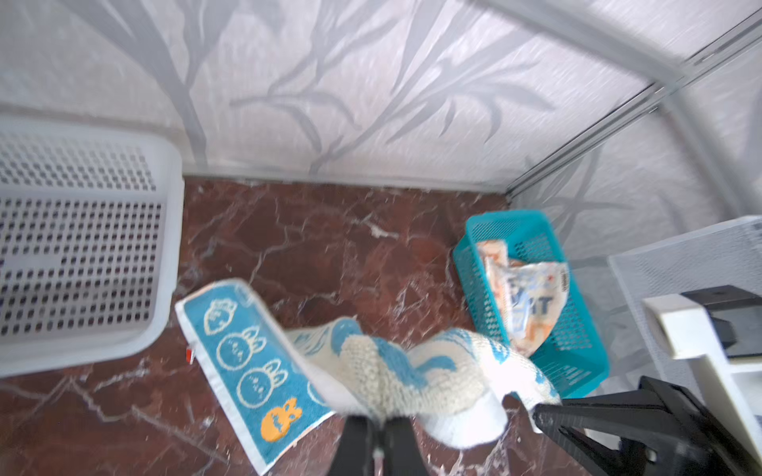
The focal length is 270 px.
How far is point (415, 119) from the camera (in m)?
0.514
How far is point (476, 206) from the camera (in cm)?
71.4
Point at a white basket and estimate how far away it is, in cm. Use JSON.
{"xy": [91, 184], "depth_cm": 37.7}
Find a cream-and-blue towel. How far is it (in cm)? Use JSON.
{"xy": [281, 377], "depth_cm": 40.1}
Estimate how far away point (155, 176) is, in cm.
39.1
